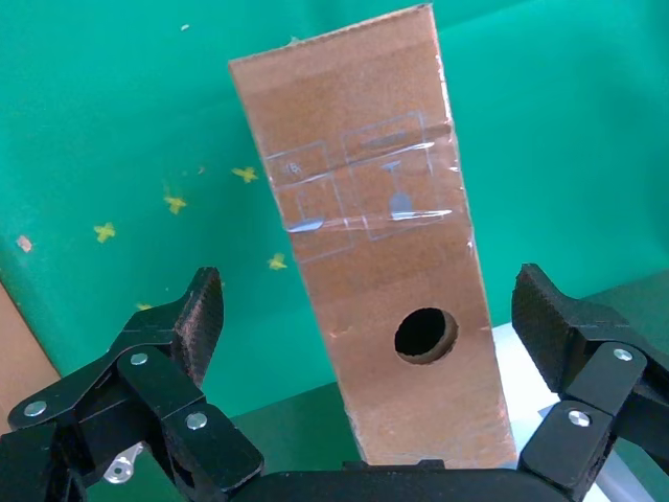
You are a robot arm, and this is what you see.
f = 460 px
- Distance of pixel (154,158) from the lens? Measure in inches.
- 11.3 in
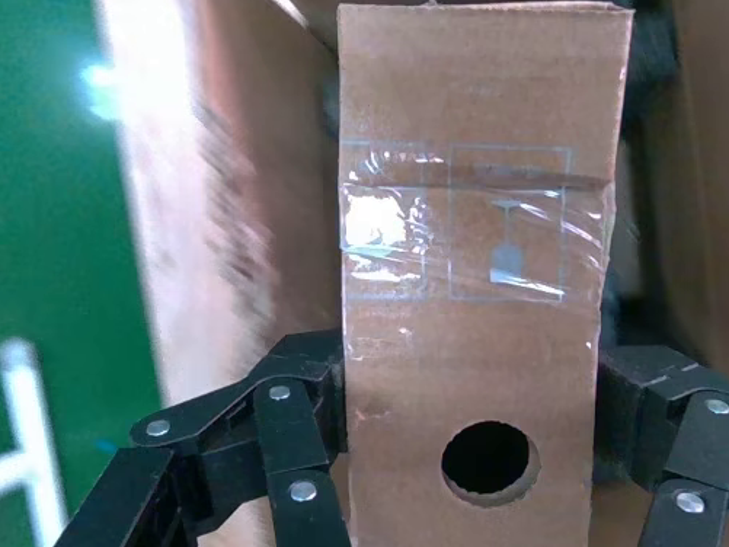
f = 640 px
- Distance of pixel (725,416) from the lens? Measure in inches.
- 4.2 in
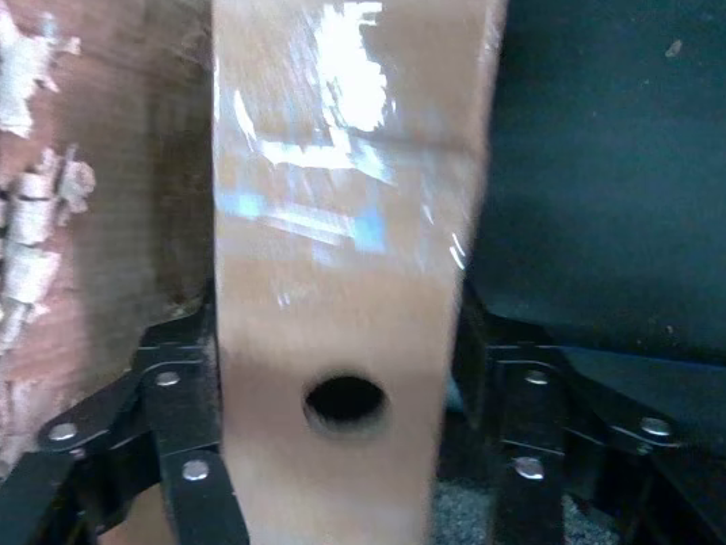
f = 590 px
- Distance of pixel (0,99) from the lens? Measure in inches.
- 4.0 in
